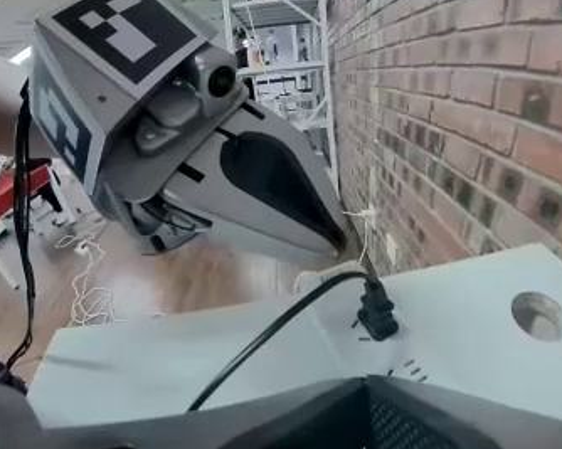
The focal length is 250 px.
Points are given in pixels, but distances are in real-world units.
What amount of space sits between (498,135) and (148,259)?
78.84 inches

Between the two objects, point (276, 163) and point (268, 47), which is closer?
point (276, 163)

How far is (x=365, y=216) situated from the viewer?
107.4cm

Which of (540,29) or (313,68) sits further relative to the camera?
(313,68)

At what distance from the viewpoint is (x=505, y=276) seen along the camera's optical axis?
18.0 cm

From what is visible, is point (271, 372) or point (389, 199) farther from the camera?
point (389, 199)

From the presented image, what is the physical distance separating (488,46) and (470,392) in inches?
16.69

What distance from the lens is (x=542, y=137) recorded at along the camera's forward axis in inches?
7.15

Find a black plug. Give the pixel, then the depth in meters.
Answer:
(374, 311), 0.139 meters

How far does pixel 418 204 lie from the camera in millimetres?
560

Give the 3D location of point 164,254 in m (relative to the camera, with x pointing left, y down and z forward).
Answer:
(0.821, 0.198, 1.819)

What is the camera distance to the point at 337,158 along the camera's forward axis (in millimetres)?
1756

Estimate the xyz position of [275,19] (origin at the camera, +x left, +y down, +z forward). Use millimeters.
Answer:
(138, -1451, 1621)

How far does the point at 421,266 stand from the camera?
58.0 cm

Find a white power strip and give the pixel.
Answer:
(404, 372)

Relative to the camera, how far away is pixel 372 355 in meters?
0.136

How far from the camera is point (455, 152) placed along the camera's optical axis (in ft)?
1.220

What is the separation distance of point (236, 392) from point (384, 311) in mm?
122

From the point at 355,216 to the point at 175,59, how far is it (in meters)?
1.350
